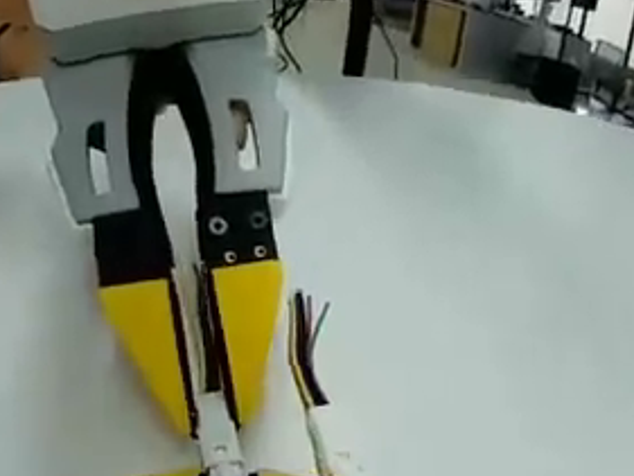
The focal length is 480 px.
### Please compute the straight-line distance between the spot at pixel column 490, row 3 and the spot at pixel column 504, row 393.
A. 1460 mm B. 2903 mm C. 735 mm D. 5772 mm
D. 5772 mm

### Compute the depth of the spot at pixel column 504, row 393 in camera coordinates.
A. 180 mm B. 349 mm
A. 180 mm

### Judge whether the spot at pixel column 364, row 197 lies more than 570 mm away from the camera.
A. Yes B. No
B. No

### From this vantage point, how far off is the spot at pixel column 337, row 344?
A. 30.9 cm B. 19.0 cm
B. 19.0 cm

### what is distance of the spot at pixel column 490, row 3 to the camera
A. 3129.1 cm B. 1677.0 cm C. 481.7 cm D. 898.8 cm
C. 481.7 cm

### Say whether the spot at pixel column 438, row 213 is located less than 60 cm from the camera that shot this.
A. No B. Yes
B. Yes

